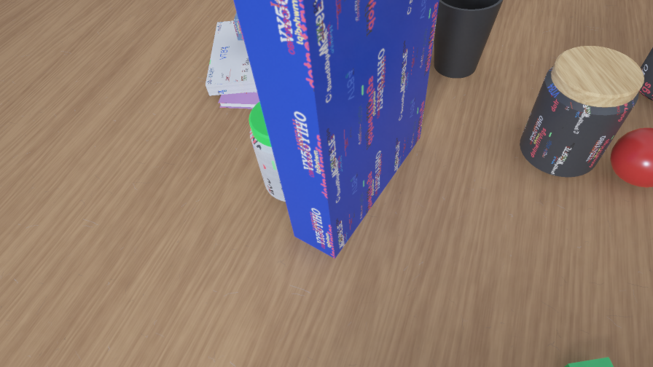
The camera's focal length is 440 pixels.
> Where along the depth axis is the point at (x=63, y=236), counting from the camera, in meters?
0.49 m
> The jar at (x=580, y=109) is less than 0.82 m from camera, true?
Yep
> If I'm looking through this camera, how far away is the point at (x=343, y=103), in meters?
0.32 m
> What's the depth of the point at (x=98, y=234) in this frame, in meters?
0.49 m
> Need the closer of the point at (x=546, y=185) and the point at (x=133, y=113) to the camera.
The point at (x=546, y=185)
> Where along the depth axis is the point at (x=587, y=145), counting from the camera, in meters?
0.44 m
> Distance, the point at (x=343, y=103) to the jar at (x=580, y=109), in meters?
0.25 m
